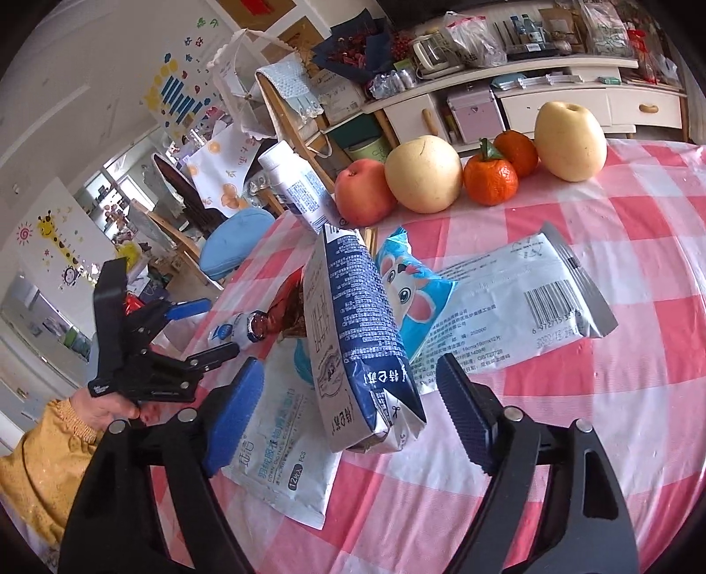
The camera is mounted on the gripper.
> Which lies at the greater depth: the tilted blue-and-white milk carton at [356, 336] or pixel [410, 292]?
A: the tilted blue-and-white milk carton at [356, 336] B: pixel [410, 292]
B: pixel [410, 292]
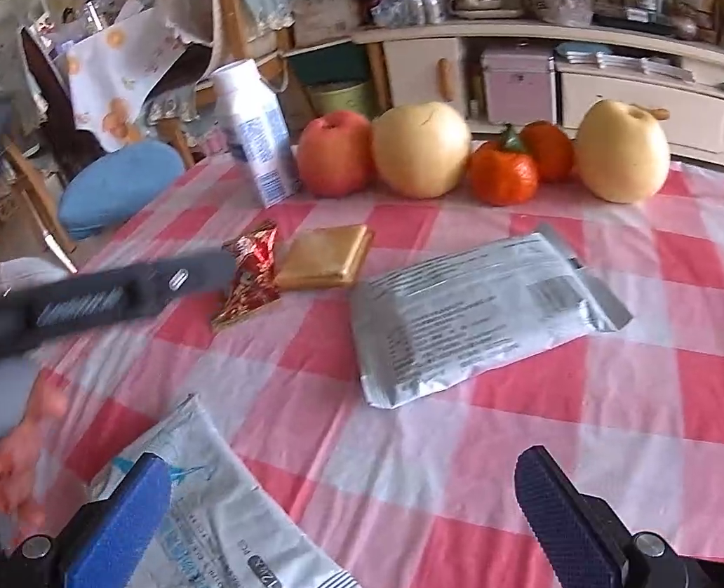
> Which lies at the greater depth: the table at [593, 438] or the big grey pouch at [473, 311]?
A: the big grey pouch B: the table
A: the big grey pouch
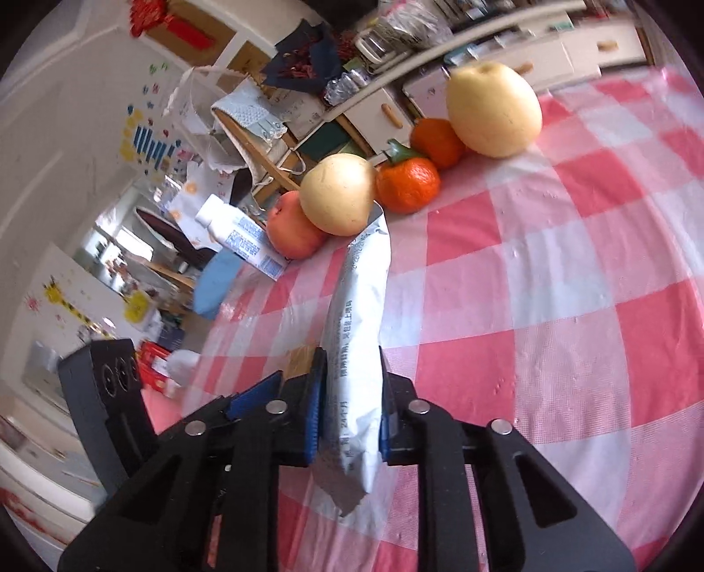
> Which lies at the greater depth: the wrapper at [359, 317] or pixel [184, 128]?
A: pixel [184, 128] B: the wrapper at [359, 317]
A: pixel [184, 128]
